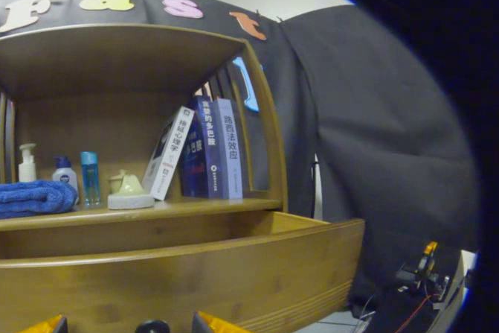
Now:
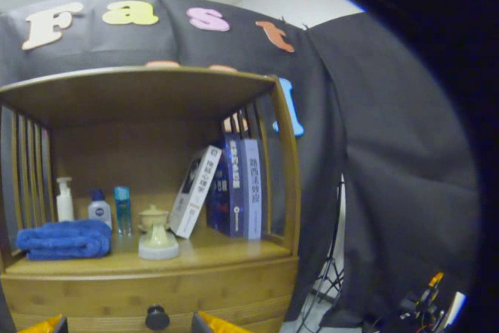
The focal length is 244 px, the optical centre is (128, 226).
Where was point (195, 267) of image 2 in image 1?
[173, 213]
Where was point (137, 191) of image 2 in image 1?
[106, 159]
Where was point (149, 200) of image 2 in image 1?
[118, 167]
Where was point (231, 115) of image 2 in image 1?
[202, 85]
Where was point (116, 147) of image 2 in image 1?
[83, 117]
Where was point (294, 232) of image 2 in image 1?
[280, 180]
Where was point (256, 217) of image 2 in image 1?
[236, 175]
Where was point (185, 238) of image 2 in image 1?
[159, 199]
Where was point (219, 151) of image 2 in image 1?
[192, 112]
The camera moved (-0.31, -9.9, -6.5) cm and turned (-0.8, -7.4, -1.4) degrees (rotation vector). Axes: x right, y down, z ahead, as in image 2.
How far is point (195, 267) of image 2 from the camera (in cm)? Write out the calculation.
Match in image 1: (173, 213)
Lens distortion: too large to triangulate
Depth by eye ~ 39.0 cm
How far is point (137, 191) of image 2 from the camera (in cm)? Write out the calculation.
Match in image 1: (106, 159)
Lens distortion: too large to triangulate
Depth by eye ~ 73.0 cm
